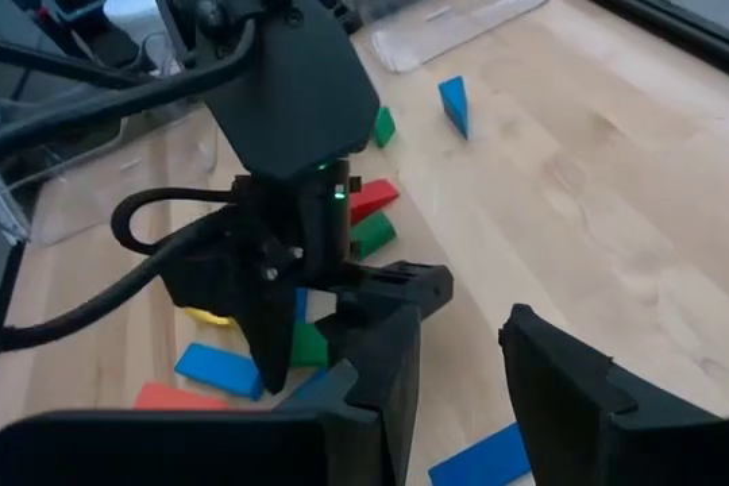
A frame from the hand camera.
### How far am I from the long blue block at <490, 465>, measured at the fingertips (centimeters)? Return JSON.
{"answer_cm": 16.8}

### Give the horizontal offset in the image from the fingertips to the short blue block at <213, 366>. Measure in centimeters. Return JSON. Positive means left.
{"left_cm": 16.8}

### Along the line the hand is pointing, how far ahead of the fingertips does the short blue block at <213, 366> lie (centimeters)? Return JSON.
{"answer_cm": 17.4}

